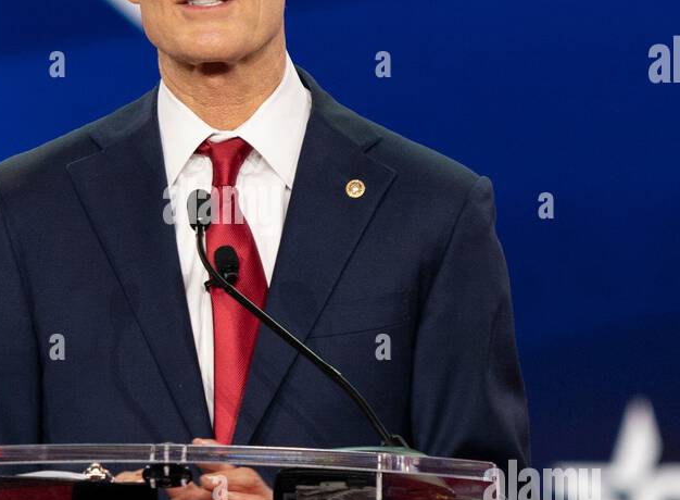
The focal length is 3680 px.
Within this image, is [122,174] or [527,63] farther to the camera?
[527,63]

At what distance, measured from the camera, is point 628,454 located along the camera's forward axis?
7.71 m

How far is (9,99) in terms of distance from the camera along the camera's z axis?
7791 millimetres

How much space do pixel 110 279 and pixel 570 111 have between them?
2222 mm

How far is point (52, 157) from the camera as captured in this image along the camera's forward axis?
6098 millimetres

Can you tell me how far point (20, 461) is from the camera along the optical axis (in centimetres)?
377

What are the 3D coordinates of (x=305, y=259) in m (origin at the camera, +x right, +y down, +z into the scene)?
(-0.05, 0.01, 5.66)

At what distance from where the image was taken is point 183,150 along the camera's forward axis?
6026mm

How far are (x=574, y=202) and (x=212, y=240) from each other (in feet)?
6.94

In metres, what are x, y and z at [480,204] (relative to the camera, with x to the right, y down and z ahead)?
(0.22, -0.07, 5.84)

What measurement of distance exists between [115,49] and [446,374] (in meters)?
2.39

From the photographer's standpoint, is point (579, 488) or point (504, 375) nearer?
point (504, 375)

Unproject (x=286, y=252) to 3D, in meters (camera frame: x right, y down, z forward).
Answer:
(-0.08, 0.00, 5.67)

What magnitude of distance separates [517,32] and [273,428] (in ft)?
8.05

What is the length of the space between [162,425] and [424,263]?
0.50m

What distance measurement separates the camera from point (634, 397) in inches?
304

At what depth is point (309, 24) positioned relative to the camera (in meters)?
7.71

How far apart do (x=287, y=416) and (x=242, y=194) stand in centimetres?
60

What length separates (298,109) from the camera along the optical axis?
6087mm

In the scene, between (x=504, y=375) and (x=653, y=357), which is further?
(x=653, y=357)

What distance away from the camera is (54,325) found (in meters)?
5.65
